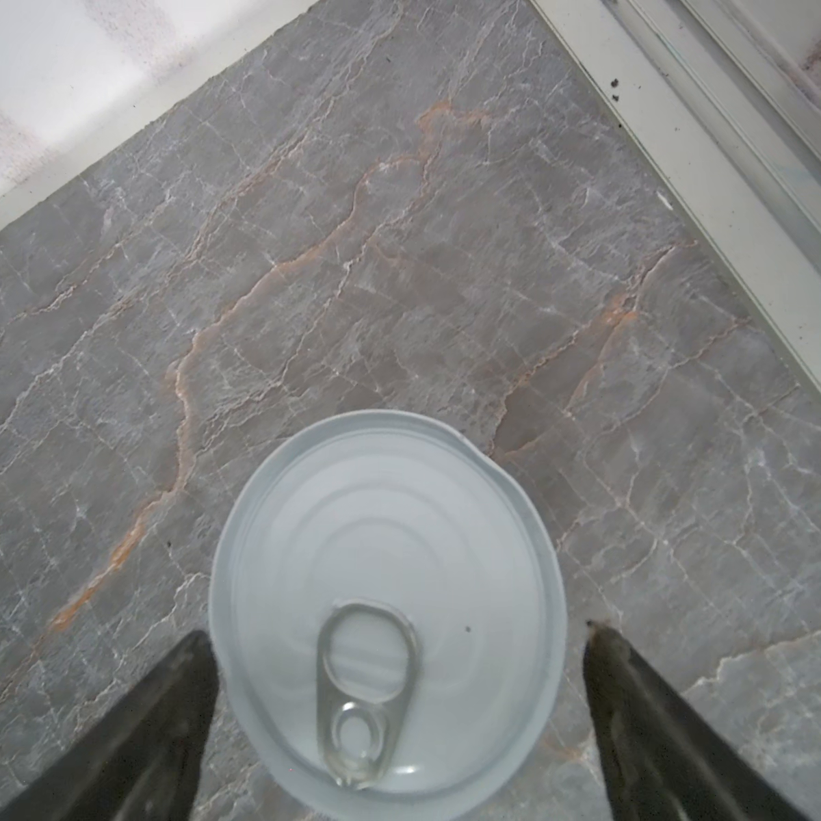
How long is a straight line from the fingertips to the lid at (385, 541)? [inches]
0.9 in
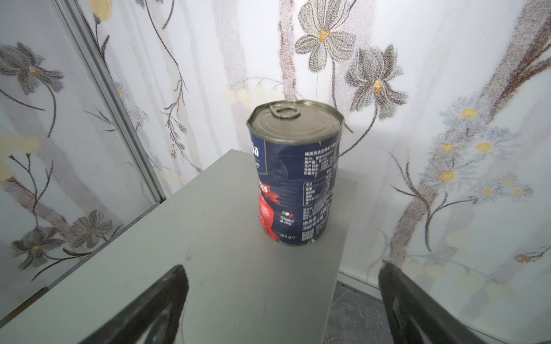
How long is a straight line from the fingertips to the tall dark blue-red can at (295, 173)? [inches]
2.5 in
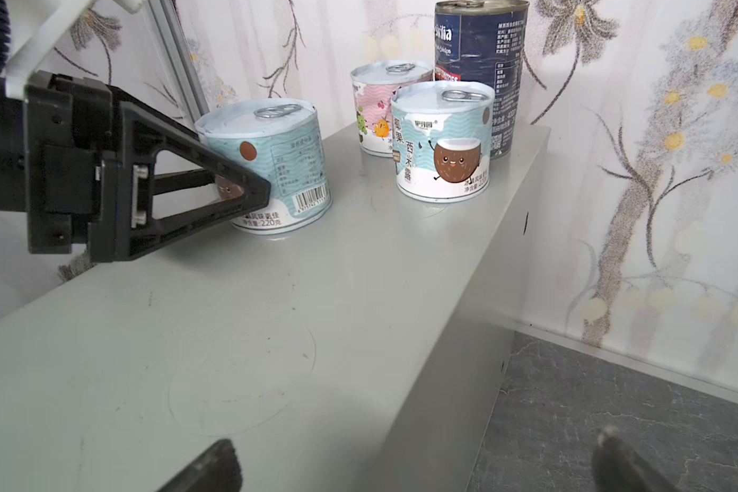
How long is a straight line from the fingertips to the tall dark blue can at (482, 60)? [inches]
10.3 in
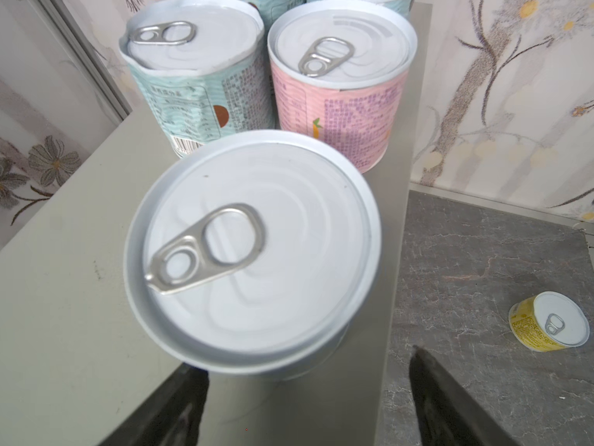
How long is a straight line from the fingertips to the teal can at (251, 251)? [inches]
1.9 in
